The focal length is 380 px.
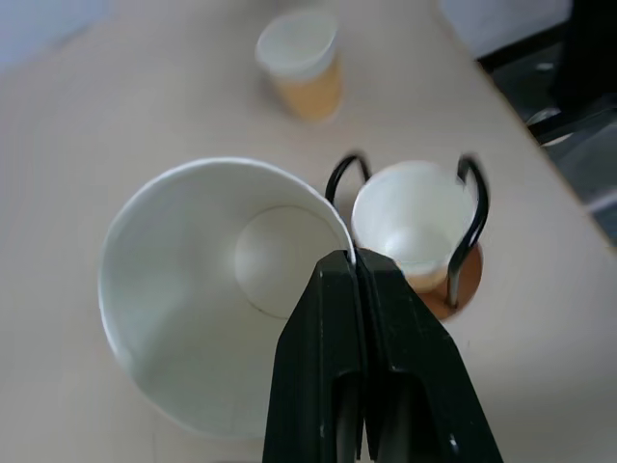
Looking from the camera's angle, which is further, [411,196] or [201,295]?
[411,196]

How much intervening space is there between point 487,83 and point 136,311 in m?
0.37

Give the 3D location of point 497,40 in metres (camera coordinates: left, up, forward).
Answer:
(-0.490, 0.500, 0.972)

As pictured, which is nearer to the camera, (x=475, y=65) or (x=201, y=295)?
(x=201, y=295)

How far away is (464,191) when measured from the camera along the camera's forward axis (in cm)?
23.7

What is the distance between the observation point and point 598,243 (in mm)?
285

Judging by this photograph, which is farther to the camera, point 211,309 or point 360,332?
point 211,309

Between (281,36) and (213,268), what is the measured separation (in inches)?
10.25

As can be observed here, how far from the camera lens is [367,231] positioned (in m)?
0.26

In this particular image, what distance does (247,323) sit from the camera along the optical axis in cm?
15.7

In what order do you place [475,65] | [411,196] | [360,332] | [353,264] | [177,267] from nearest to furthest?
[360,332]
[353,264]
[177,267]
[411,196]
[475,65]

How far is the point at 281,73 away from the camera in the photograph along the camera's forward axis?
1.083 ft

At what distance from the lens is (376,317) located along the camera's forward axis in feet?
0.22

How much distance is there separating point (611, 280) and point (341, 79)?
11.75 inches

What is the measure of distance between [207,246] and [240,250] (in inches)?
0.75

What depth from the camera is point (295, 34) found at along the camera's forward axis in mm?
332

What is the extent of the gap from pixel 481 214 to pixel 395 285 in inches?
6.70

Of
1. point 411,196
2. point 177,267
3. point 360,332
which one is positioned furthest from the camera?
point 411,196

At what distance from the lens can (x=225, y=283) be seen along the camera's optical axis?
6.36 inches

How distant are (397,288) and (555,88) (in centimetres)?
113.6

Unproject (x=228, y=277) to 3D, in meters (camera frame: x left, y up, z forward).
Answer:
(0.035, -0.019, 0.163)

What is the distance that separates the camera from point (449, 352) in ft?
0.20

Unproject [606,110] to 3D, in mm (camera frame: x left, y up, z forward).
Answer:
(-653, 269, 822)
